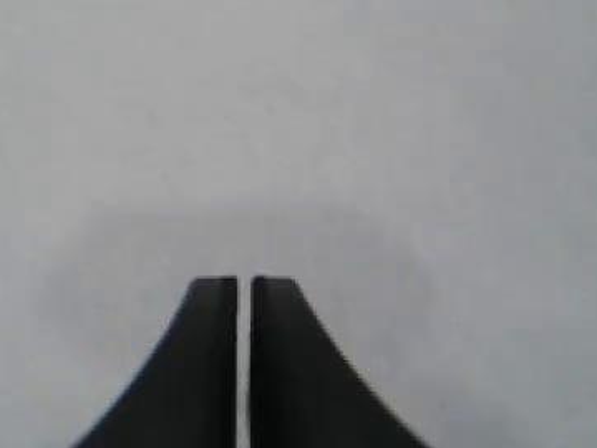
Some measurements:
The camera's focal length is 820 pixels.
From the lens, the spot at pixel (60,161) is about 27cm away.
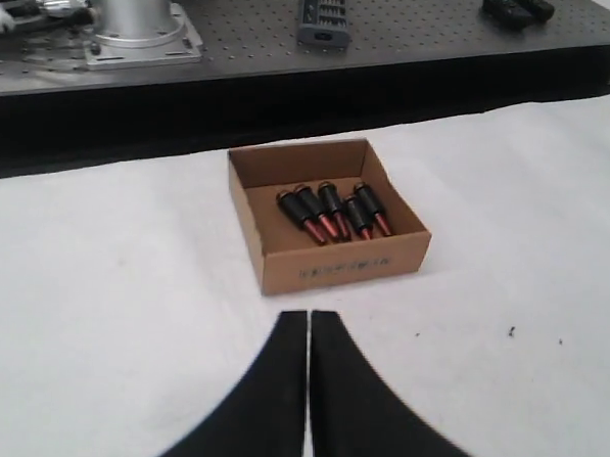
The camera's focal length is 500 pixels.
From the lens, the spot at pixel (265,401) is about 8cm away.
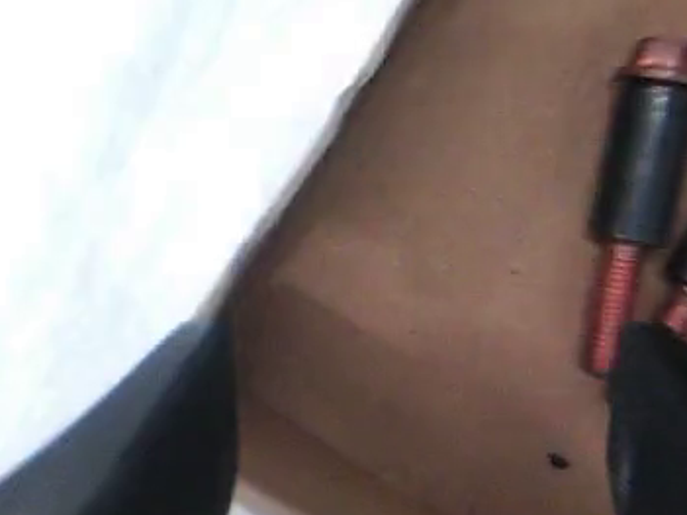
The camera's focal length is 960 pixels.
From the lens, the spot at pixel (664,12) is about 28cm away.
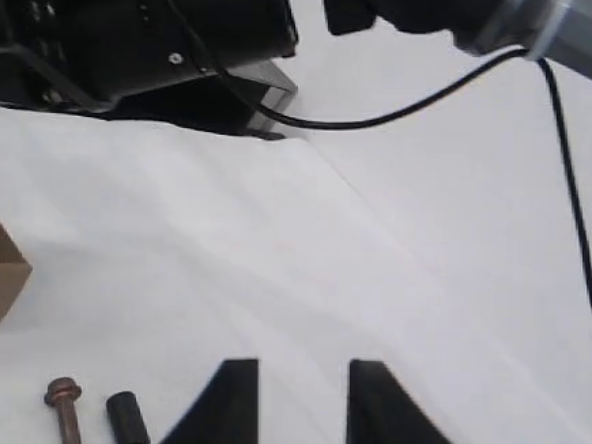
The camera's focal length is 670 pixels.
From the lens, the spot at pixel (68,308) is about 44cm away.
